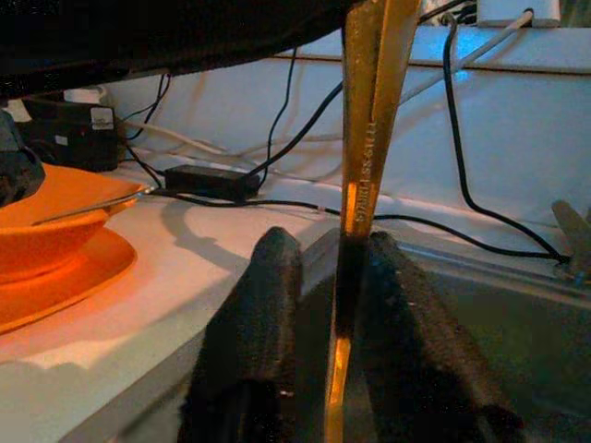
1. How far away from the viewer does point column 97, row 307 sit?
Estimated at 24.8 centimeters.
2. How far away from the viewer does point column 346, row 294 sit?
Estimated at 9.9 centimeters.
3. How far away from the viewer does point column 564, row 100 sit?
Estimated at 34.9 centimeters.
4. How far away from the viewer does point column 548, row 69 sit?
Estimated at 34.4 centimeters.
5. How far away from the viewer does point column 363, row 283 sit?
Estimated at 9.0 centimeters.
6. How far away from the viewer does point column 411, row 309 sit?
Estimated at 6.8 centimeters.
